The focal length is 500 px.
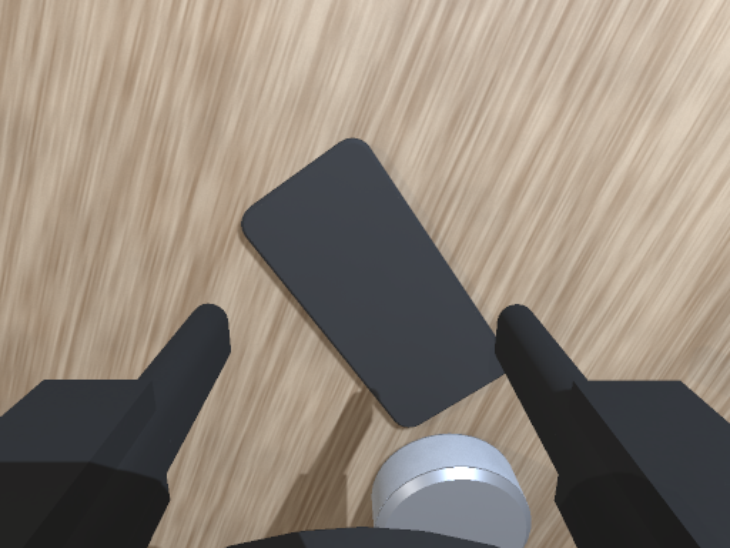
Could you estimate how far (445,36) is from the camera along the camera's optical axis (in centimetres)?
21.3

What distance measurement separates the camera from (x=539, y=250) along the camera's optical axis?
24.8 centimetres

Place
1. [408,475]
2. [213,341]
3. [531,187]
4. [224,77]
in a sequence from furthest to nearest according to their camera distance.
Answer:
[408,475] > [531,187] > [224,77] > [213,341]

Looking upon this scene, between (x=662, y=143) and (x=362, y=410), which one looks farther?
(x=362, y=410)

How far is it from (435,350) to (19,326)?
211mm

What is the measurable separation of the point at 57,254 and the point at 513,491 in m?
0.256

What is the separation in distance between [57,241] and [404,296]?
168mm

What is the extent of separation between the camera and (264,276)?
24.6 cm

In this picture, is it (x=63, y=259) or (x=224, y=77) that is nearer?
(x=224, y=77)

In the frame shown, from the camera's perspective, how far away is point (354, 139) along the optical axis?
0.720ft

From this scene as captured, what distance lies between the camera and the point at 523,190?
0.778 ft

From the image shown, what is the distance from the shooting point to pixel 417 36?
8.37 inches

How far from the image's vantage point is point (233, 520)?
11.70 inches

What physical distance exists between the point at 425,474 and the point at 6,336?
0.734ft

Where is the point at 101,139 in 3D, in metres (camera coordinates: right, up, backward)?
(-0.117, 0.060, -0.221)

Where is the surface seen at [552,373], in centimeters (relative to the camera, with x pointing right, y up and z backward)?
(4.1, -2.2, -10.9)

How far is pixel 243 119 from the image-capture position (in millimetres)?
221
